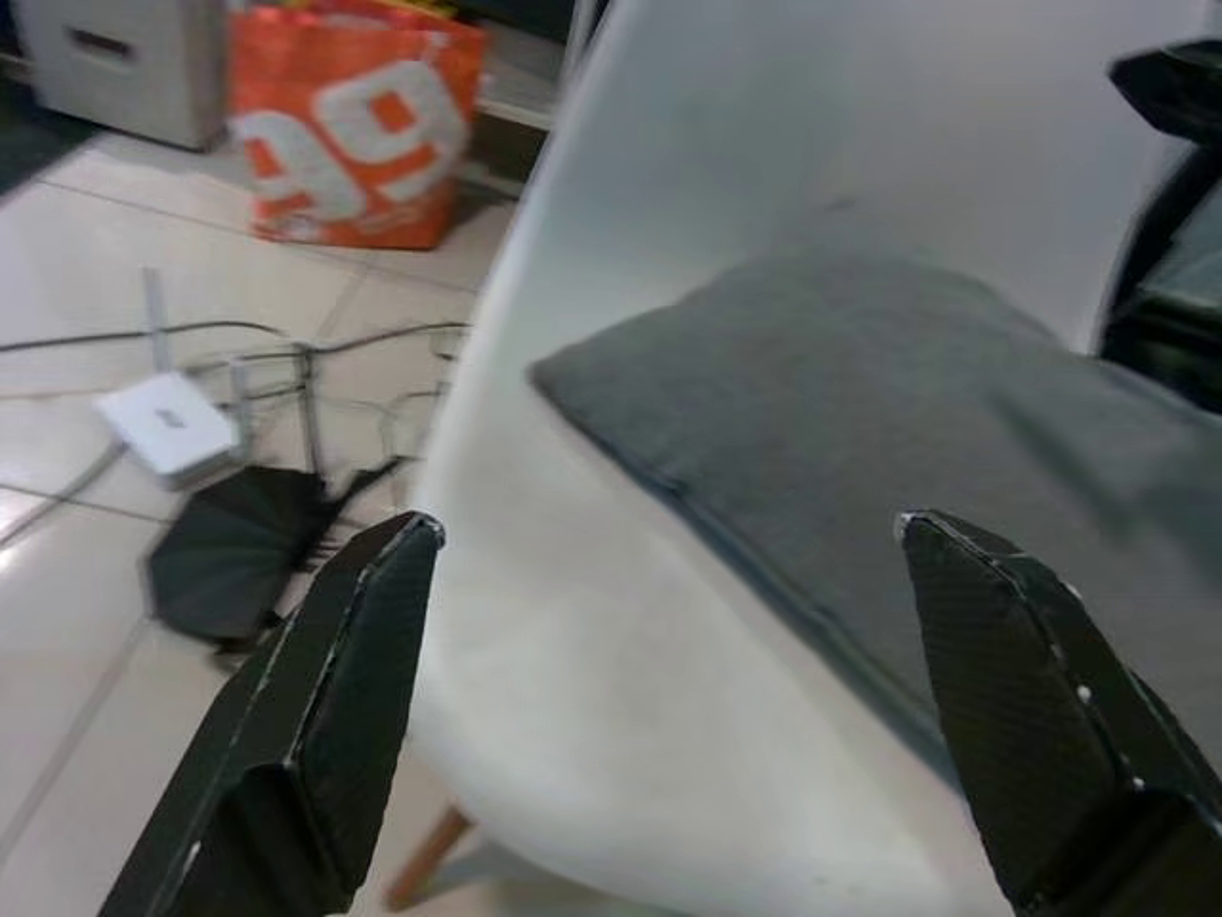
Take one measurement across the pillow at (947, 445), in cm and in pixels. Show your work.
True size ~ 22.6 cm
Opposite edges: (829, 653), (1022, 315)
Apparent size = sqrt((1022 - 829)**2 + (653 - 315)**2) = 389 px
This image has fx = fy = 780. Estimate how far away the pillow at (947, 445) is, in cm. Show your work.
Distance = focal length * true size / apparent size = 780 * 22.6 / 389 = 45.3 cm
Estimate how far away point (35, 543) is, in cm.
76.8
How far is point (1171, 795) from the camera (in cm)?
6.5
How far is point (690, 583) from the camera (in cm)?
44.3
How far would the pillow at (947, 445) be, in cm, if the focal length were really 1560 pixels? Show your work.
Distance = focal length * true size / apparent size = 1560 * 22.6 / 389 = 90.6 cm
